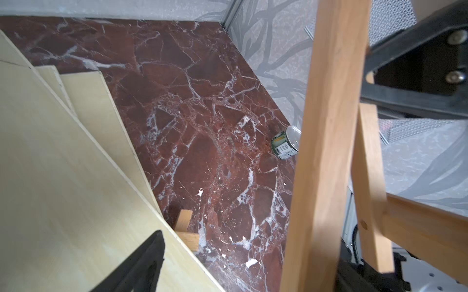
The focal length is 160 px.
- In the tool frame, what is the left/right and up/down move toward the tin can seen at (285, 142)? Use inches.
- Go 5.5 inches right and 4.1 inches down.
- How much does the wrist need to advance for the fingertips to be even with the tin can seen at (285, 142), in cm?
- Estimated 33.1 centimeters.
